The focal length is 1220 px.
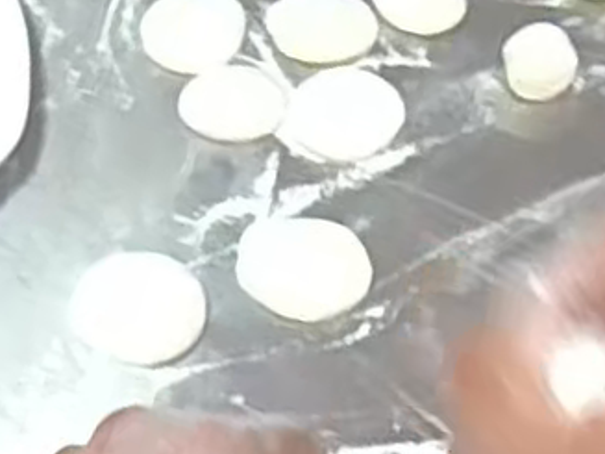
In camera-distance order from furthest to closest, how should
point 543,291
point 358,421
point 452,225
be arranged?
1. point 452,225
2. point 358,421
3. point 543,291

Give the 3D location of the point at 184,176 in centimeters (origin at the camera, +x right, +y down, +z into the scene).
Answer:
(-4.2, -1.8, 43.4)

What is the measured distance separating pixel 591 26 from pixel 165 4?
16.5 centimetres

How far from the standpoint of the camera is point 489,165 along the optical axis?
1.473ft

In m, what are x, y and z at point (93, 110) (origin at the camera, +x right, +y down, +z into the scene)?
(-0.077, -0.043, 0.447)

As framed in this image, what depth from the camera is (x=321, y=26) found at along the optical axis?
0.475 meters

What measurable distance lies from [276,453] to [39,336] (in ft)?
0.392

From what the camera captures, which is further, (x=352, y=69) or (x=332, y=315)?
(x=352, y=69)

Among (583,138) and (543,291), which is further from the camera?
(583,138)

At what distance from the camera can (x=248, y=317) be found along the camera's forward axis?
0.401 metres

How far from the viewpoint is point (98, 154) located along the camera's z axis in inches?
17.18

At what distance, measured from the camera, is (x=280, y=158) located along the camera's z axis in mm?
441

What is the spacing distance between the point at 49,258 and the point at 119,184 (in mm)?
39

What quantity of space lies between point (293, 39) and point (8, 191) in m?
0.125

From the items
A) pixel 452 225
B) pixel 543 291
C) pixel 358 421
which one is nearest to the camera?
pixel 543 291

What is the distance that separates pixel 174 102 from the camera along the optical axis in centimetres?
45.2

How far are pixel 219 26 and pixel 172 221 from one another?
88 millimetres

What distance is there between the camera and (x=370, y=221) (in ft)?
1.409

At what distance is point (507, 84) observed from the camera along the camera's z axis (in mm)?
461

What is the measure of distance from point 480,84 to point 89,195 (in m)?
0.153

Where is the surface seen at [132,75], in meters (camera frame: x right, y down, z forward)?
(-0.064, -0.057, 0.459)

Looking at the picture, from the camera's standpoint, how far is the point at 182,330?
39.7 cm

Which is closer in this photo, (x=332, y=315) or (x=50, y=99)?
(x=332, y=315)
